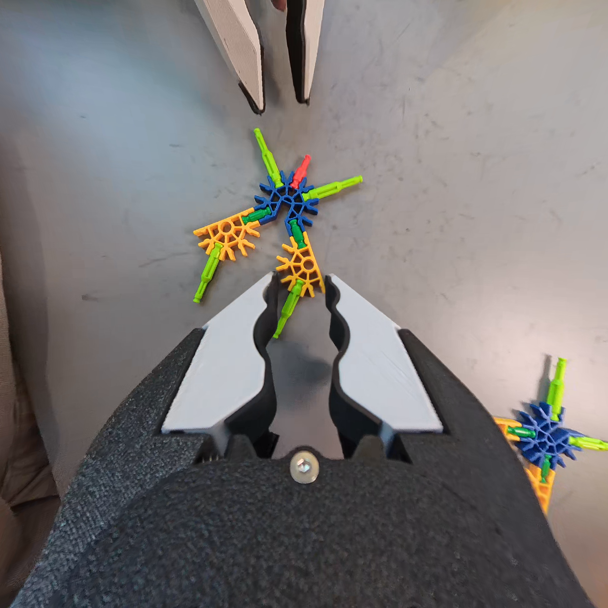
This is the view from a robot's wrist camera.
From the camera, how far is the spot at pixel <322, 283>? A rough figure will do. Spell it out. six inches
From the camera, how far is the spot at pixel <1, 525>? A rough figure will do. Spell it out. five inches
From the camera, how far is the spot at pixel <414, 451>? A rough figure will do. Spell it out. two inches
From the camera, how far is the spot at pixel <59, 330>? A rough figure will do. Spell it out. six inches
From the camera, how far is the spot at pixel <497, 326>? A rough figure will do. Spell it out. six inches
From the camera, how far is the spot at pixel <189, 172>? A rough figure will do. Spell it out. six inches
